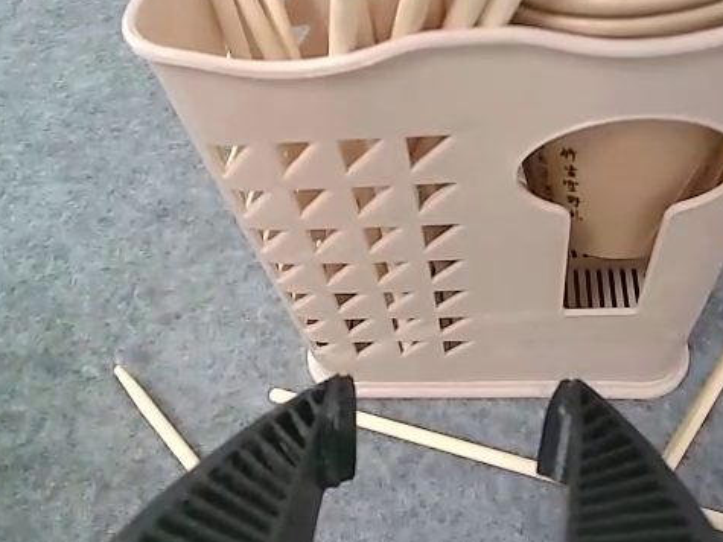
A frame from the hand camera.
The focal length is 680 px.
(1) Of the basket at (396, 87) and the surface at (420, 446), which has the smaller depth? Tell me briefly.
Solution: The basket at (396, 87) is in front.
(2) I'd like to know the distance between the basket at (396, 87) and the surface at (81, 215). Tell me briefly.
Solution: They're about 25.9 cm apart.
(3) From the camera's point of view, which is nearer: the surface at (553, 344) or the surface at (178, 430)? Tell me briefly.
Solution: Closer: the surface at (553, 344)
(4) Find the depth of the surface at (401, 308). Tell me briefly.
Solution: The surface at (401, 308) sits about 21.4 cm away.
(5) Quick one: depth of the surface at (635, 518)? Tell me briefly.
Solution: About 9.0 cm.
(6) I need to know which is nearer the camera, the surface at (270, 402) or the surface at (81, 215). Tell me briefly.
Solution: Closer: the surface at (270, 402)
